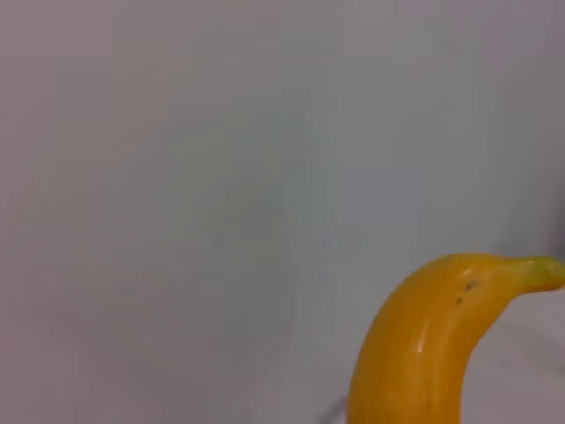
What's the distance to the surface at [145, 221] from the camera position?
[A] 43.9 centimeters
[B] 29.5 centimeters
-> B
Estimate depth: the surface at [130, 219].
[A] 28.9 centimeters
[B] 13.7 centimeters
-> A
